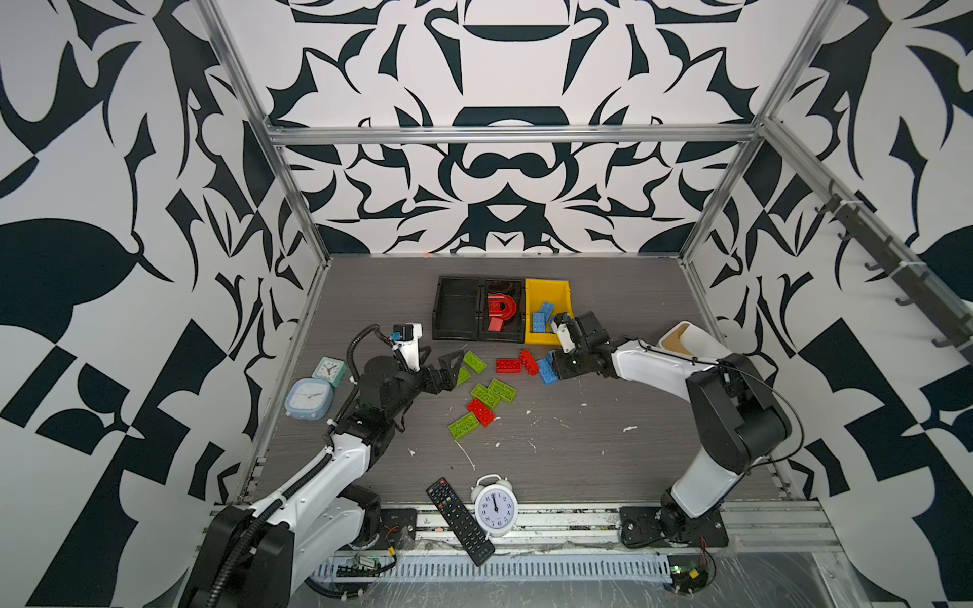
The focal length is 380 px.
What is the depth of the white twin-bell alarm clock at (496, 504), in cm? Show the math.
Actual size ≈ 8.8 cm
Edge pixels: (474, 509), (517, 498)
Size in pixels = √((517 - 474)² + (509 - 498)²) = 44 px
Distance = focal length × actual size / size in pixels = 380 × 8.8 / 44 = 76.0 cm
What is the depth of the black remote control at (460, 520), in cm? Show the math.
Actual size ≈ 17.6 cm
Edge pixels: (433, 481), (487, 559)
Size in pixels = √((487 - 433)² + (559 - 481)²) = 95 px
Distance = focal length × actual size / size in pixels = 380 × 17.6 / 95 = 70.4 cm
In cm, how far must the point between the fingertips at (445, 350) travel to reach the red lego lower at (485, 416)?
19.3
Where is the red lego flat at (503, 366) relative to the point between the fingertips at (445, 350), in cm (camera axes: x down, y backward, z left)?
6.1, -15.0, -13.3
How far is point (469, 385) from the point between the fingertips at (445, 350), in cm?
16.1
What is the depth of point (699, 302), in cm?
118.5
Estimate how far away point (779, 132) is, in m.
0.874
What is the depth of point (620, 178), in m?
1.083
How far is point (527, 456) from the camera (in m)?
0.850
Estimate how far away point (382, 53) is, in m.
0.827
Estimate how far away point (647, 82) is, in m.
0.876
